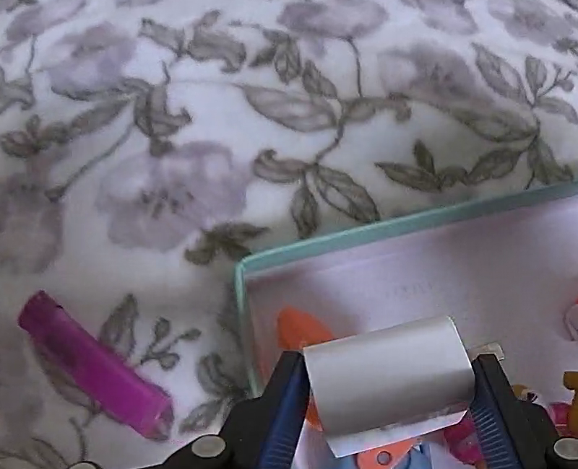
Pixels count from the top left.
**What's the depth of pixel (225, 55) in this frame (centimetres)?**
23.7cm

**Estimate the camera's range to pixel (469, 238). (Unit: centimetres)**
19.7cm

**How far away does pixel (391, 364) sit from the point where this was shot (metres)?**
0.103m

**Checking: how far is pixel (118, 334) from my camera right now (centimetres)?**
17.9cm

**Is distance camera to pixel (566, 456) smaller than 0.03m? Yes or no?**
no

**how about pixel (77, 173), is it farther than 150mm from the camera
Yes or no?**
yes

